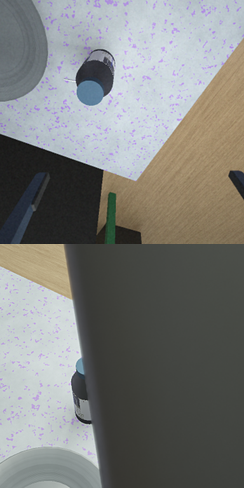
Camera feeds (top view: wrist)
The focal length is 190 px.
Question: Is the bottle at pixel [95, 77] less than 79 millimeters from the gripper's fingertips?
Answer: no

